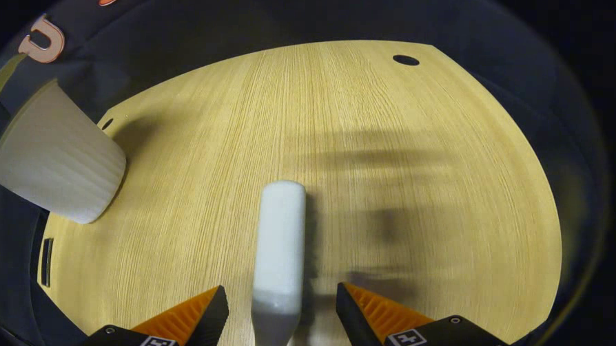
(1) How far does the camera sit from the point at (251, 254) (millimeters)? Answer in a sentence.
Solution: The depth of the point at (251, 254) is 181 millimeters.
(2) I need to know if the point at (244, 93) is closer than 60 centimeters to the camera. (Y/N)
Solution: Y.
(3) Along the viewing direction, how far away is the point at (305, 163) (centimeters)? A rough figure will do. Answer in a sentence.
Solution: The distance between the lens and the point at (305, 163) is 23 centimeters.
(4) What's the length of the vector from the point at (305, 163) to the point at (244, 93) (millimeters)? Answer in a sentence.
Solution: Measured in 3D, the distance from the point at (305, 163) to the point at (244, 93) is 186 millimeters.
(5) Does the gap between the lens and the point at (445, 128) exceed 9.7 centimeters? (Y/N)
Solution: Y.
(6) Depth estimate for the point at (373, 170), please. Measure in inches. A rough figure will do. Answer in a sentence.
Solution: Relative to the camera, the point at (373, 170) sits at a depth of 8 inches.
